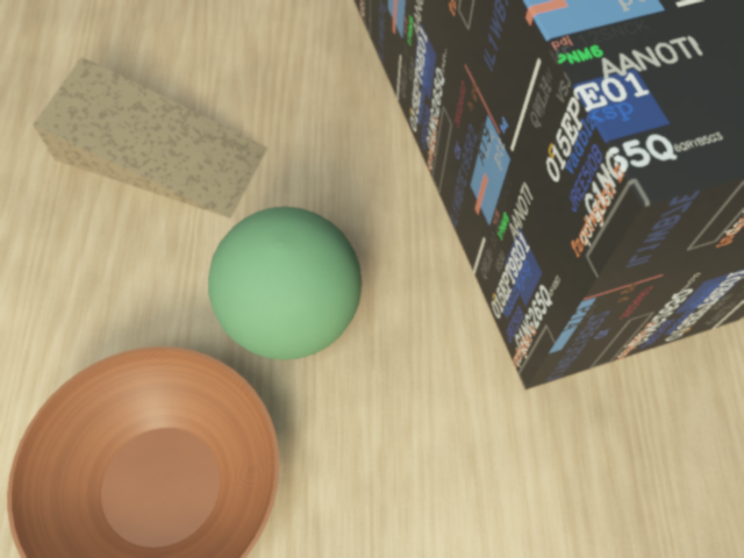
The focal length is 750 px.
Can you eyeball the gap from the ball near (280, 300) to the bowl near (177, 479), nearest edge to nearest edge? approx. 0.9 cm
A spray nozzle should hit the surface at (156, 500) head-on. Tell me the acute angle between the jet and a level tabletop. approx. 90°
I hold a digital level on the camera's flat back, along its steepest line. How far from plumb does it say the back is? approx. 63°
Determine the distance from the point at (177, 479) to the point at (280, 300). approx. 7.9 cm
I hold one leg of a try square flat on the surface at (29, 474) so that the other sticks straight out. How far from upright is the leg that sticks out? approx. 52°
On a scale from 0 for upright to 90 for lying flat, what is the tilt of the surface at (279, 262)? approx. 80°
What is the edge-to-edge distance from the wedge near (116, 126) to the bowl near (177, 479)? approx. 7.5 cm
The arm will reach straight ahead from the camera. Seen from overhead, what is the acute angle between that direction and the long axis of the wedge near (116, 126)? approx. 72°
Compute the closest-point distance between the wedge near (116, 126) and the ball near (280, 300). approx. 3.2 cm
